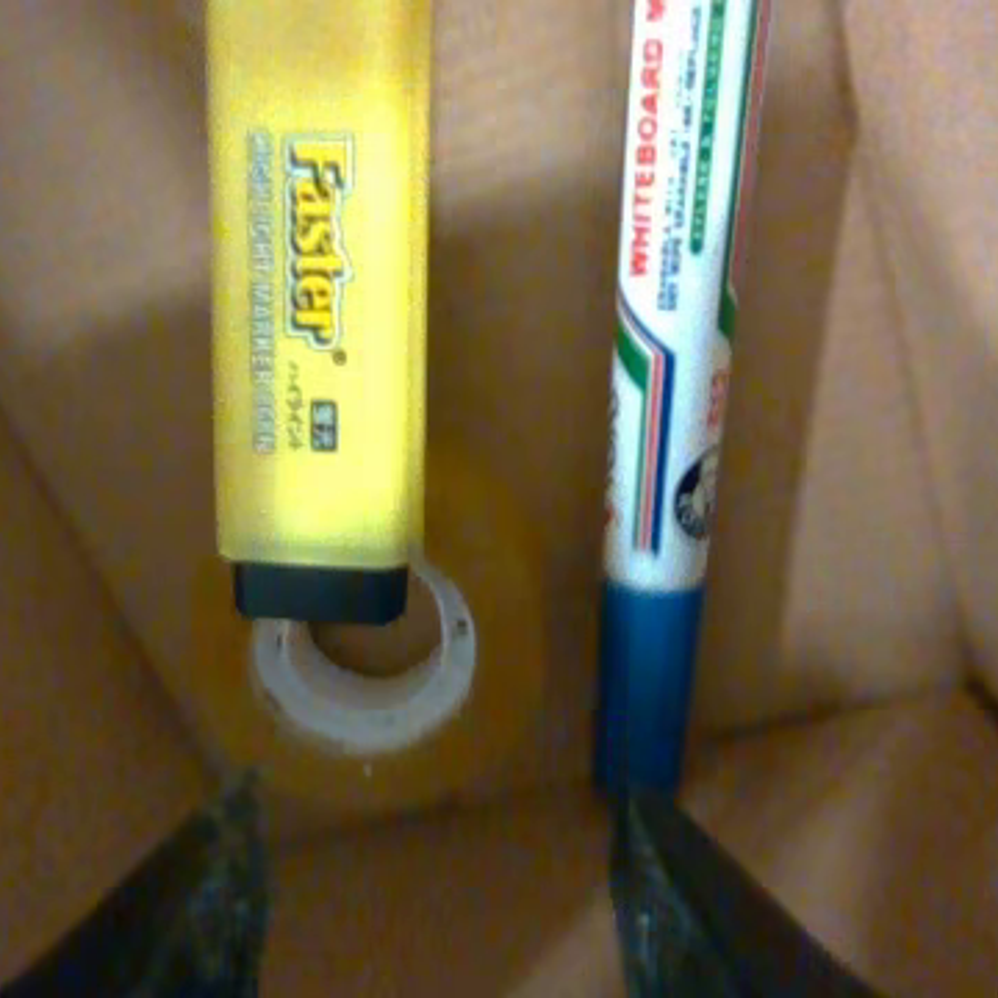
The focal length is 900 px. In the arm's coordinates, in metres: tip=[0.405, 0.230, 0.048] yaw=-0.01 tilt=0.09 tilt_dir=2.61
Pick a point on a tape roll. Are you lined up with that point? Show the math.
Tape roll: at (370, 744)
Where the gripper would land: (471, 588)
Error right in the picture: about -0.017 m
Error up in the picture: about -0.030 m
Picture right, in the arm's axes = (cos(yaw), sin(yaw)) = (cos(-0.01), sin(-0.01)) = (1.000, -0.010)
Picture up, in the arm's axes = (-sin(yaw), cos(yaw)) = (0.010, 1.000)
Move = error right * picture right + error up * picture up = -0.017 * (1.000, -0.010) + (-0.030) * (0.010, 1.000) = (-0.017, -0.030) m
Target = tip + move = (0.405, 0.230) + (-0.017, -0.030) = (0.388, 0.200) m
Length of the move = sqrt((-0.017)^2 + (-0.030)^2) = 0.034 m
Lined up (within 0.02 m)? 0.034 >= 0.02, so no
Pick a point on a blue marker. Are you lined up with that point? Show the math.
Blue marker: at (652, 705)
Where the gripper would land: (471, 588)
Error right in the picture: about 0.028 m
Error up in the picture: about -0.013 m
Picture right, in the arm's axes = (cos(yaw), sin(yaw)) = (cos(-0.01), sin(-0.01)) = (1.000, -0.010)
Picture up, in the arm's axes = (-sin(yaw), cos(yaw)) = (0.010, 1.000)
Move = error right * picture right + error up * picture up = 0.028 * (1.000, -0.010) + (-0.013) * (0.010, 1.000) = (0.028, -0.013) m
Target = tip + move = (0.405, 0.230) + (0.028, -0.013) = (0.433, 0.217) m
Length of the move = sqrt(0.028^2 + (-0.013)^2) = 0.031 m
Lined up (within 0.02 m)? 0.031 >= 0.02, so no
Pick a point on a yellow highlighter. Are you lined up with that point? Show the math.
Yellow highlighter: at (320, 73)
Where the gripper would land: (471, 588)
Error right in the picture: about -0.016 m
Error up in the picture: about 0.074 m
Picture right, in the arm's axes = (cos(yaw), sin(yaw)) = (cos(-0.01), sin(-0.01)) = (1.000, -0.010)
Picture up, in the arm's axes = (-sin(yaw), cos(yaw)) = (0.010, 1.000)
Move = error right * picture right + error up * picture up = -0.016 * (1.000, -0.010) + 0.074 * (0.010, 1.000) = (-0.015, 0.074) m
Target = tip + move = (0.405, 0.230) + (-0.015, 0.074) = (0.390, 0.304) m
Length of the move = sqrt((-0.015)^2 + 0.074^2) = 0.076 m
Lined up (within 0.02 m)? 0.076 >= 0.02, so no
